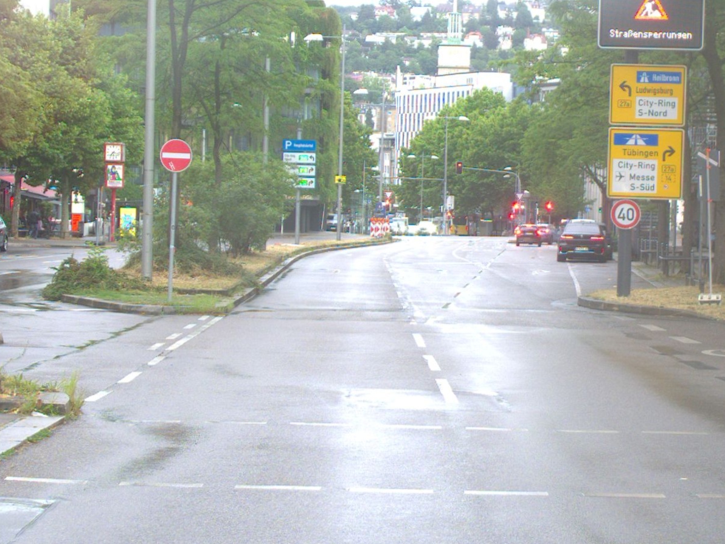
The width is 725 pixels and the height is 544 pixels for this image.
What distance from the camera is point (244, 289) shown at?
42.6 metres

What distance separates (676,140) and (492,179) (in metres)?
3.75

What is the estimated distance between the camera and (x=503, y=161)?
4207 centimetres

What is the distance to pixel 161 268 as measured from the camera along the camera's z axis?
157ft

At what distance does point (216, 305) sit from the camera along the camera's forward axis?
37578 mm

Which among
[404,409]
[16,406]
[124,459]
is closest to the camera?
[124,459]

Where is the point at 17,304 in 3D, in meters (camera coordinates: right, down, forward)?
(-4.64, 0.43, 28.02)

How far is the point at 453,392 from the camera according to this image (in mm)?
19770

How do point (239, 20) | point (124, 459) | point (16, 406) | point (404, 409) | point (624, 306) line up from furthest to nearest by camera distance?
point (239, 20), point (624, 306), point (404, 409), point (16, 406), point (124, 459)

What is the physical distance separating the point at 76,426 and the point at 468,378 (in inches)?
265

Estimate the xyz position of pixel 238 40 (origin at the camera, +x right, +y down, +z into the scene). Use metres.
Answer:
(-3.37, -6.25, 56.68)

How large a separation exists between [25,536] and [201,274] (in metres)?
35.4

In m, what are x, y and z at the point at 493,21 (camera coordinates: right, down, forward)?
(2.64, -5.00, 41.95)

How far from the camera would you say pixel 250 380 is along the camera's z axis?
21079 mm

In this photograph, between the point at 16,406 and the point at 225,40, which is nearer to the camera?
the point at 16,406

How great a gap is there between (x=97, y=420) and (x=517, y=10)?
26.5 m

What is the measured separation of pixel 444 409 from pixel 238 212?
3790 centimetres

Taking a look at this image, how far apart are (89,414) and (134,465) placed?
3277mm

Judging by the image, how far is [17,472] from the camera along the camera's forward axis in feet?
42.3

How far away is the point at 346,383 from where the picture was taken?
20.9 meters

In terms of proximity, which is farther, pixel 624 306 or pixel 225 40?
pixel 225 40

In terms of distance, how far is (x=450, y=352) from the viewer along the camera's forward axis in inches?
1044

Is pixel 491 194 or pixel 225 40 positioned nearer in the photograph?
pixel 491 194
